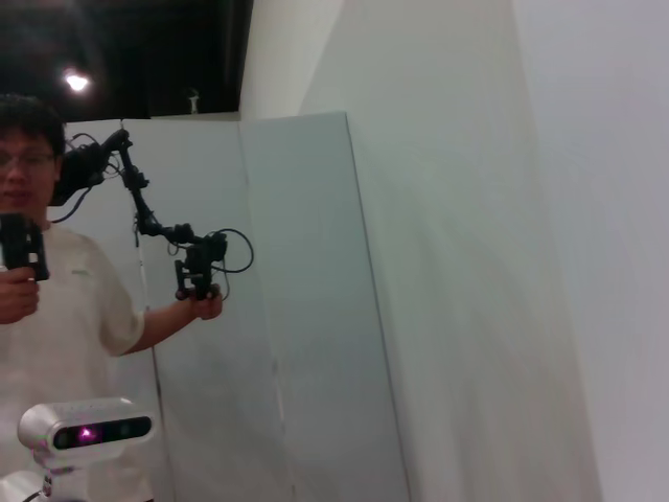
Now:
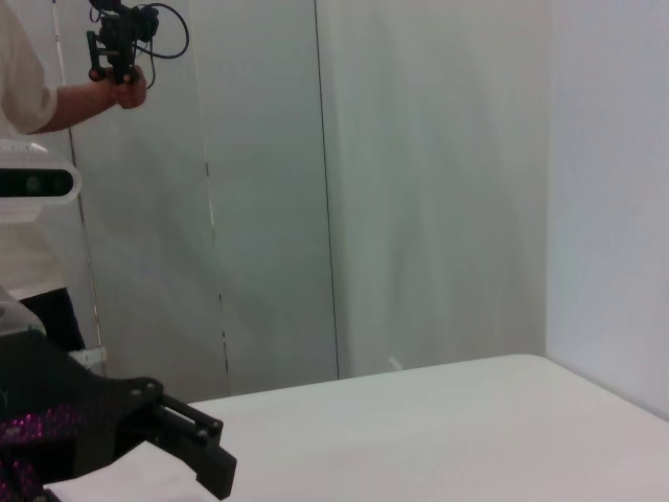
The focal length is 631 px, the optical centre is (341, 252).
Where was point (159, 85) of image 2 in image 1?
[233, 296]
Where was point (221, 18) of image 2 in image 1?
[280, 233]
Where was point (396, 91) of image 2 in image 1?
[441, 286]
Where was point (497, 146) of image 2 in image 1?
[538, 337]
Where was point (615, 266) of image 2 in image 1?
[655, 461]
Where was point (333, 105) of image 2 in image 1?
[386, 296]
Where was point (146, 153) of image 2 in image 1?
[220, 357]
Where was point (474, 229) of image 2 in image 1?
[531, 415]
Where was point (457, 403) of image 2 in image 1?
out of view
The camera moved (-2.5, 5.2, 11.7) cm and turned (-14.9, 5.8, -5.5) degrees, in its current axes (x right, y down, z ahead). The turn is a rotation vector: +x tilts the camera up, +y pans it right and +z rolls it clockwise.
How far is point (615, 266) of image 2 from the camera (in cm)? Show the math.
Match in image 1: (655, 461)
Lens distortion: small
With the camera's turn undone = (655, 461) rotated by (14.9, -5.8, 5.5) degrees = (553, 308)
Disparity in x = 553 - 615 = -62 px
Pixels from centre = 553 - 341 = 212 px
Depth = (focal length * move right - pixels from centre * move ahead) / disparity = (631 * (-2.5) - 212 * 11.7) / (-62) = (-1577.5 - 2480.4) / (-62) = -4057.9 / (-62) = 65.5 cm
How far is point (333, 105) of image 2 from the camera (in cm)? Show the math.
Match in image 1: (386, 296)
Lens distortion: small
With the camera's turn undone = (386, 296) rotated by (14.9, -5.8, 5.5) degrees = (325, 132)
Disparity in y = 132 - 105 = 27 px
Pixels from centre = 132 - 252 = -120 px
Depth = (focal length * move down - pixels from centre * move ahead) / disparity = (631 * 5.2 - (-120) * 11.7) / 27 = (3281.2 - (-1404)) / 27 = 4685.2 / 27 = 173.5 cm
